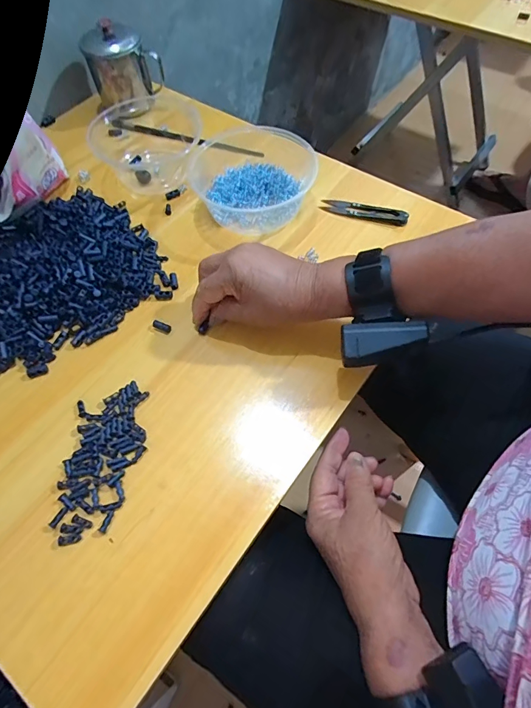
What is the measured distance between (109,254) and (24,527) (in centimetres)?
28.0

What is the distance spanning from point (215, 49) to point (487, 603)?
93.9 centimetres

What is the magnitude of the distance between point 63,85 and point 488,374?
69.3cm

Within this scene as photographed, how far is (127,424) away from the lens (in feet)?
1.17

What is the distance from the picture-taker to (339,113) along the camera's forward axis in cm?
117.6

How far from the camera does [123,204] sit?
491 millimetres

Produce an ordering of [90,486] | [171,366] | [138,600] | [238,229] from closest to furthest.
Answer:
[138,600] → [90,486] → [171,366] → [238,229]

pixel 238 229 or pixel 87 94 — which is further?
pixel 87 94

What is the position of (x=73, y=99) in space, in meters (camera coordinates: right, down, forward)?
(-0.286, -0.380, 0.591)

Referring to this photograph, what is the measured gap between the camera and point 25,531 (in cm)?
32.0

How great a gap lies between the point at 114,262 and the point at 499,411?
1.422ft

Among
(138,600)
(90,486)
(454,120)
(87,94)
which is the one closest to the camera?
(138,600)

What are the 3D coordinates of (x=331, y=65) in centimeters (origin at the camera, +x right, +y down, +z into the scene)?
(17.6, -77.3, 106.1)

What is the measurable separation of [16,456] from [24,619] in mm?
126

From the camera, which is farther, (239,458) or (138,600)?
(239,458)

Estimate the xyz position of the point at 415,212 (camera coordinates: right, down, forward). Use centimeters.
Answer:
(17.5, -16.5, 46.2)

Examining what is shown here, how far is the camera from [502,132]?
1.27 meters

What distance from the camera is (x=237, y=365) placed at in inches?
15.04

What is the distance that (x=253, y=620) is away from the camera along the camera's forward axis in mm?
296

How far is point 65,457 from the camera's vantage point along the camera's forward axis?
34.6cm

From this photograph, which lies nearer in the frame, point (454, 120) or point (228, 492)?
point (228, 492)

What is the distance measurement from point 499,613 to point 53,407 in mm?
381

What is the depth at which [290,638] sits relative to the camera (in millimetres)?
283
